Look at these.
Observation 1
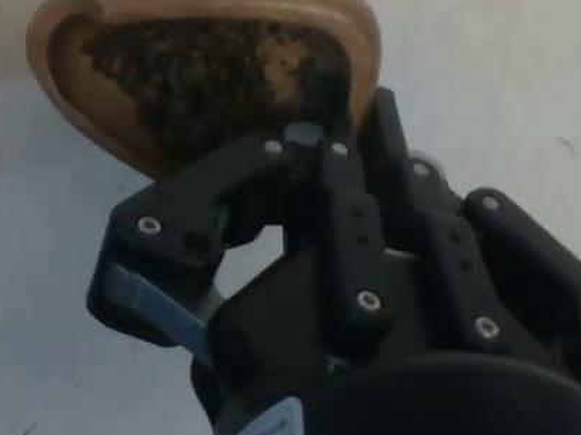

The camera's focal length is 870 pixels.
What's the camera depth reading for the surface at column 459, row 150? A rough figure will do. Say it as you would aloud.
forty-four centimetres
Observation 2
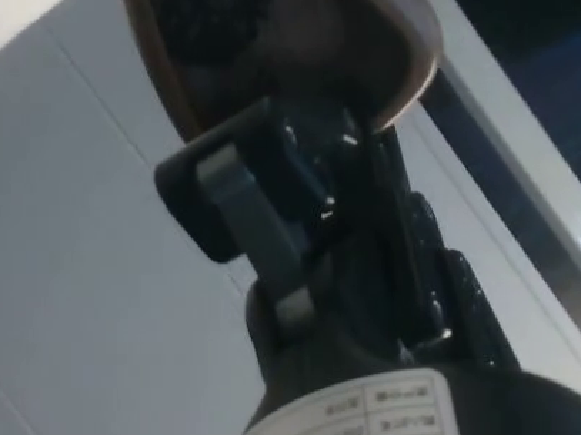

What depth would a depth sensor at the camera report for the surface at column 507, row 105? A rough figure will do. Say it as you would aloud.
one hundred eighty-three centimetres
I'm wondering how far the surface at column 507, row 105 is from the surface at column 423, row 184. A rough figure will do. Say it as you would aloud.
forty-eight centimetres
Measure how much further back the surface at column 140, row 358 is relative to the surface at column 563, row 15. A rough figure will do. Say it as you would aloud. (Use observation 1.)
ten centimetres
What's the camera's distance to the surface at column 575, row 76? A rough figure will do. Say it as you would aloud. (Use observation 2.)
two hundred sixty-seven centimetres
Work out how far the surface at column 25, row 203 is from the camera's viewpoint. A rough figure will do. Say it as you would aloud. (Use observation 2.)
one hundred thirty-five centimetres
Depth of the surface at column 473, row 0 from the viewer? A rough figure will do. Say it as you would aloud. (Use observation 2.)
two hundred fifty centimetres
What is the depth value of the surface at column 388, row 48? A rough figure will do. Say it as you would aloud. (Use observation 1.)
forty-one centimetres
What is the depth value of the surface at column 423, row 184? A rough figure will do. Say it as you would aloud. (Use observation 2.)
one hundred forty-five centimetres
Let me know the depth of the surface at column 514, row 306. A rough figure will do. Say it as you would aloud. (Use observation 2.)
one hundred fifty centimetres
